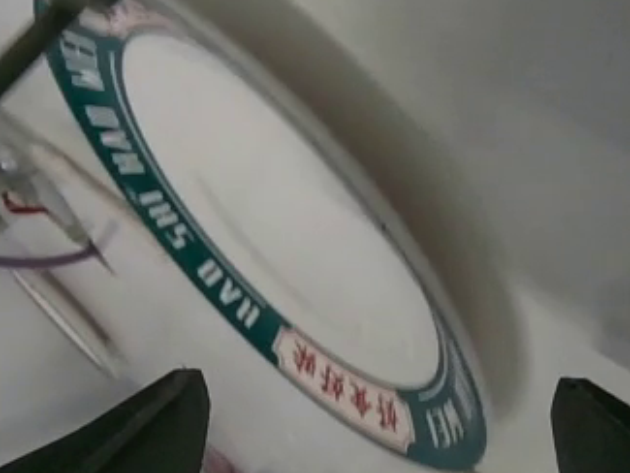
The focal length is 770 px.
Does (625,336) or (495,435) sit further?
(495,435)

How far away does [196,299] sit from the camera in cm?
40.8

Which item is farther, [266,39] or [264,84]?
[266,39]

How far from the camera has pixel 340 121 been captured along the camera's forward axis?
0.552 ft

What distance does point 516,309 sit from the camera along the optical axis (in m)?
0.164

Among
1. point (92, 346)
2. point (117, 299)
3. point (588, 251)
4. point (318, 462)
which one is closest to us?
point (588, 251)

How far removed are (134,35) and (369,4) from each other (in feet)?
0.336

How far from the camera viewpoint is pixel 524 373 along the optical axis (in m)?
0.181

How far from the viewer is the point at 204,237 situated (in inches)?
11.67

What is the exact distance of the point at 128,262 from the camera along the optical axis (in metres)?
0.480

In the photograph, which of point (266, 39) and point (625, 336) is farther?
point (266, 39)

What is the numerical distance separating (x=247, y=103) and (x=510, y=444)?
12.4cm

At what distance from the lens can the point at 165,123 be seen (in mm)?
247

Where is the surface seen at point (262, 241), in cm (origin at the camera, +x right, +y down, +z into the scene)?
(-1.7, 0.2, 25.4)

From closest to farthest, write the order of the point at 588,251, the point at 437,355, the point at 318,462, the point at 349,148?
1. the point at 588,251
2. the point at 349,148
3. the point at 437,355
4. the point at 318,462

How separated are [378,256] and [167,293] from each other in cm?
28.4

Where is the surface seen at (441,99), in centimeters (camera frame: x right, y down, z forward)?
(2.3, -2.4, 13.6)

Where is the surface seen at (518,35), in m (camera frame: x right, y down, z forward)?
(0.030, -0.029, 0.111)

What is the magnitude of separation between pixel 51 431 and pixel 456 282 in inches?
41.79

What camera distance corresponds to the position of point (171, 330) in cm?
54.3

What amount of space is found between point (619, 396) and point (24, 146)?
0.394m

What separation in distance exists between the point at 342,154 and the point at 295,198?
6.5 cm

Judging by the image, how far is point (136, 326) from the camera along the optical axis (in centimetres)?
68.1
